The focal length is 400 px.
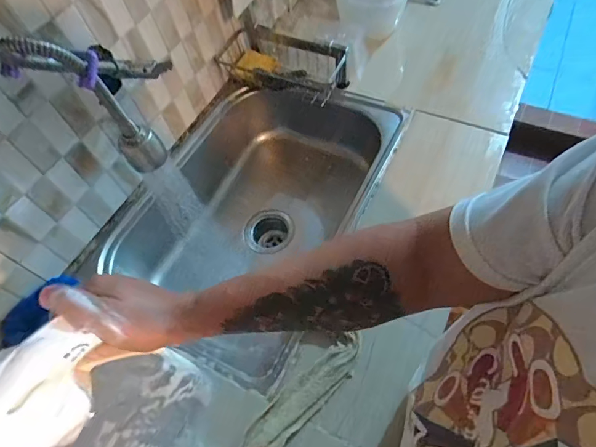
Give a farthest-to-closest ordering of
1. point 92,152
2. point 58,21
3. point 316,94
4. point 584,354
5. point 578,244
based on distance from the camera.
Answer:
1. point 316,94
2. point 92,152
3. point 58,21
4. point 578,244
5. point 584,354

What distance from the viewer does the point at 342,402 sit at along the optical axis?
21.14 inches

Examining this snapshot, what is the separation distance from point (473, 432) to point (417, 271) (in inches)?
5.34

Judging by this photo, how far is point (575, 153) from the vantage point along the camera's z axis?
0.27 m

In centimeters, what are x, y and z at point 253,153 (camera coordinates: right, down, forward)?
(-10.3, -16.8, 96.8)

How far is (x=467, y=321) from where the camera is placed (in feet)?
1.27

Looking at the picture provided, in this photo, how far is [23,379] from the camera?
0.33 metres

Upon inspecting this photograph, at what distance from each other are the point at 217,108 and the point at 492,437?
767 millimetres

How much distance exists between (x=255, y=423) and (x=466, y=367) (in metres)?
0.30

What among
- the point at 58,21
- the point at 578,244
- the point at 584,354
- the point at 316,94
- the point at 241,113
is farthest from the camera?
the point at 241,113

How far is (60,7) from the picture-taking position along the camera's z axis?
1.743ft

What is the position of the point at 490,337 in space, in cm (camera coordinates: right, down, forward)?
(17.6, 10.4, 35.9)

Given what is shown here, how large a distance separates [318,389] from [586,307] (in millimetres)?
385

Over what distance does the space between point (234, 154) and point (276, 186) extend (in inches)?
4.95

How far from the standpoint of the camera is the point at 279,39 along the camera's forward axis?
2.722 ft

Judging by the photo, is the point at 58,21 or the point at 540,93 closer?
the point at 58,21

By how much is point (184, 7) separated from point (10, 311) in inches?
22.24

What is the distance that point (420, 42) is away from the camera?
0.96 m

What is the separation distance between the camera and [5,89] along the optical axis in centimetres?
51.0

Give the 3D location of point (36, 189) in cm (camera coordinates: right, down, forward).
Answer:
(-36.9, -4.9, 59.4)

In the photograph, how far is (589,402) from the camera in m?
0.22

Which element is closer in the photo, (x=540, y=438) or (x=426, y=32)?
(x=540, y=438)
